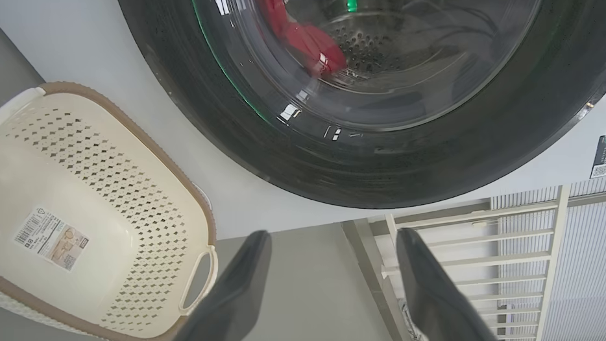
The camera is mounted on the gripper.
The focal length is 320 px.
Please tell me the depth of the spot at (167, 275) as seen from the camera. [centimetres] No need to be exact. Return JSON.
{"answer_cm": 48}

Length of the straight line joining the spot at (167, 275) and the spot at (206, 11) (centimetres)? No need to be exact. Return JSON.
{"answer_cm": 36}

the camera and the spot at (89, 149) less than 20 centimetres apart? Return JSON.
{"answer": false}

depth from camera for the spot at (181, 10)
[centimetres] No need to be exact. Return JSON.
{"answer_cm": 33}

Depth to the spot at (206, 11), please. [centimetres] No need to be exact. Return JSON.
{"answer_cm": 34}

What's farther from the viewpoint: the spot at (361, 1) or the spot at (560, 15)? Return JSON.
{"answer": "spot at (361, 1)"}

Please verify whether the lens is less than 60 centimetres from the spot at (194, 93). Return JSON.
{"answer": true}

